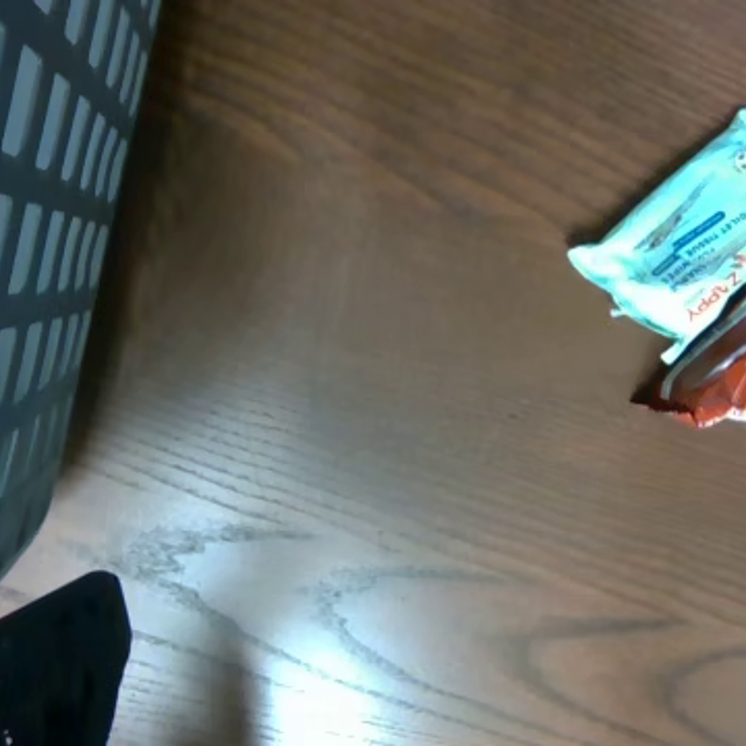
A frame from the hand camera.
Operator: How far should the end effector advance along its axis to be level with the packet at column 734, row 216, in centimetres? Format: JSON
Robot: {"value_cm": 26.9}
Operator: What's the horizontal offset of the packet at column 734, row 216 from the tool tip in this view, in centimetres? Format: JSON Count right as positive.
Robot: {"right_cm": 14.8}
